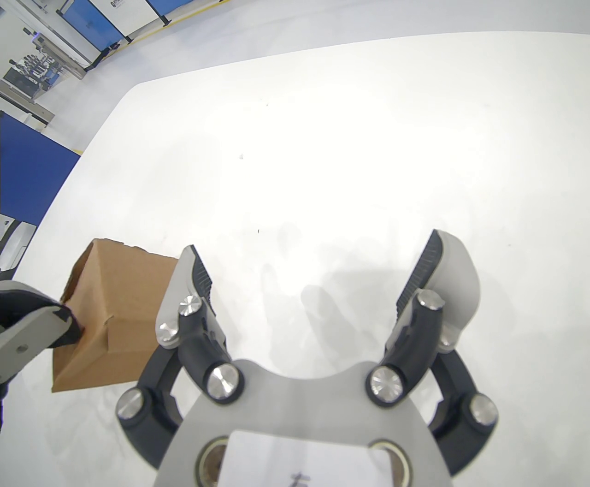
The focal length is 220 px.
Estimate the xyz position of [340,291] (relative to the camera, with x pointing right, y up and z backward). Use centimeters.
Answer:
(2.8, -4.3, -16.6)

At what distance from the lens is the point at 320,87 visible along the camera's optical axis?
25.9 cm

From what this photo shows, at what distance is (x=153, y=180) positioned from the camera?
0.32 meters

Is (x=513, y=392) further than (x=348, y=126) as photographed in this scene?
No

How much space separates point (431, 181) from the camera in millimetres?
173

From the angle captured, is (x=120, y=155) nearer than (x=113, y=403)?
No

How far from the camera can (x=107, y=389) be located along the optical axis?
0.21 metres

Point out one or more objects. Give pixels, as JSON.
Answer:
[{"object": "carton", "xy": [129, 304]}]

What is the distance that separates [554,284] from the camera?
0.12m

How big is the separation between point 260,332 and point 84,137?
13.524 ft

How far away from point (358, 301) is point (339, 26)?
205.0 centimetres

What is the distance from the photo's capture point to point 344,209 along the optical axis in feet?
0.62

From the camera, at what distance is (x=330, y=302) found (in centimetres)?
16.6

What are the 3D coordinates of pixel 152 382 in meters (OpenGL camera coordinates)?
(-0.052, -0.050, -0.069)

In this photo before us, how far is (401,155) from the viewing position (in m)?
0.19

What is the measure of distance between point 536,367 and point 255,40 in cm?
257.8

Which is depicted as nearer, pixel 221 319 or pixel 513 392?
pixel 513 392

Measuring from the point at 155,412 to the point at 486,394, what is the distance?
16.2cm
